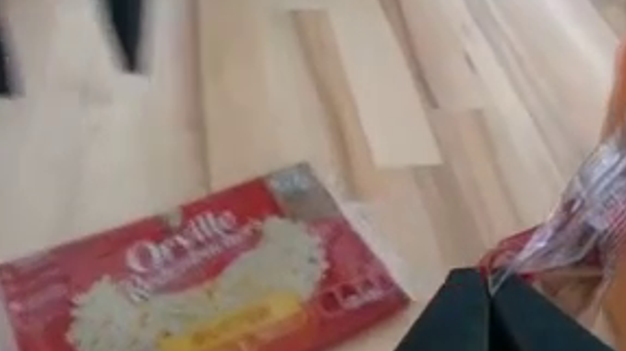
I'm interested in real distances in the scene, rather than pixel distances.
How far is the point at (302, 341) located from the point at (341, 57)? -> About 23.4cm.
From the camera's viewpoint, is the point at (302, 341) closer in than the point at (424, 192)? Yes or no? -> Yes.
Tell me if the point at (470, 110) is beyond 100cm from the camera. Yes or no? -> No.
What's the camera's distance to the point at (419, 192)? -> About 40.4cm.
